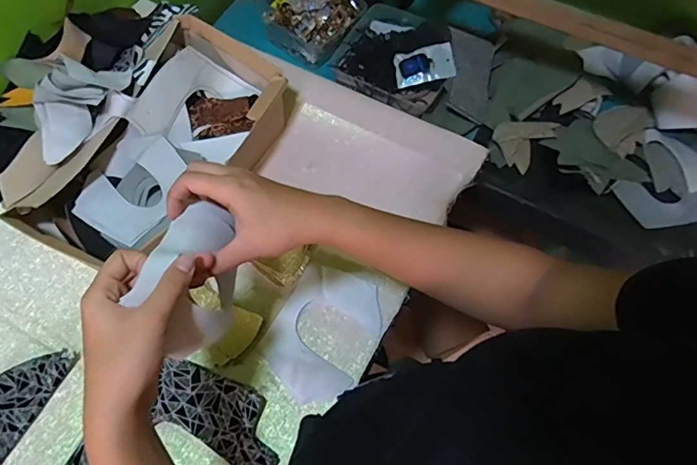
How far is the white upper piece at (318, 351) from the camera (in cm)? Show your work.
Endpoints: (368, 280), (299, 404)
True size ≈ 16.9 cm
Apparent size = √((368 − 299)² + (404 − 280)²) = 142 px
Focal length ≈ 490 px
Depth = focal length × true size / apparent size = 490 × 16.9 / 142 = 58.3 cm
